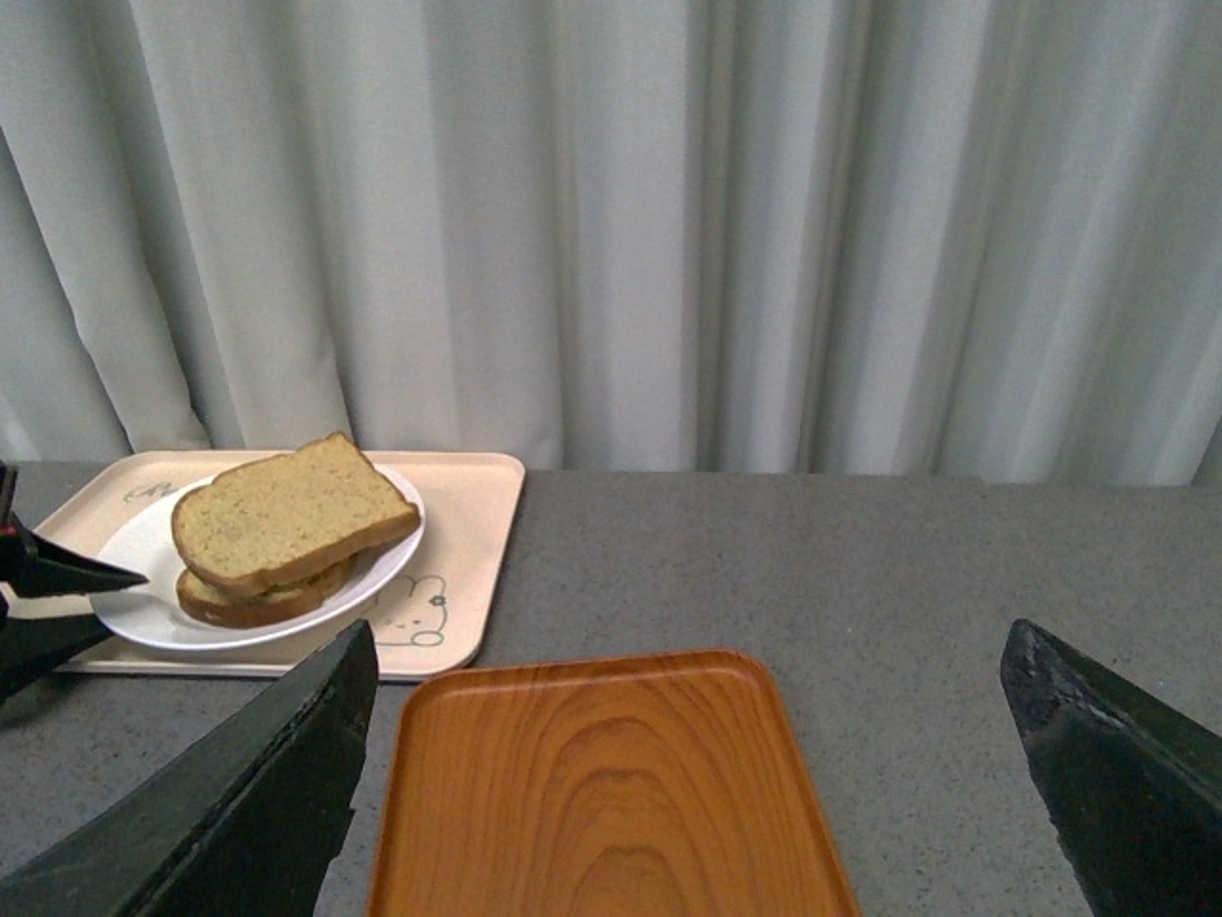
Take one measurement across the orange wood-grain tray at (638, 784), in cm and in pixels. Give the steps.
Actual size ≈ 22.1 cm
Opposite edges: (388, 783), (810, 783)
Apparent size = 810 − 388 = 422 px
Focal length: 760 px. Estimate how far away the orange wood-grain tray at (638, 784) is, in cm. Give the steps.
Distance from the camera = focal length × actual size ÷ apparent size = 760 × 22.1 ÷ 422 = 39.8 cm
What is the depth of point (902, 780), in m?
0.407
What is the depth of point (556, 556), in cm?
57.9
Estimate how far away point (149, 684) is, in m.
0.465
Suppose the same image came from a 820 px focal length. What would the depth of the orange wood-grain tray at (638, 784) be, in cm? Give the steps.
Distance from the camera = focal length × actual size ÷ apparent size = 820 × 22.1 ÷ 422 = 42.9 cm
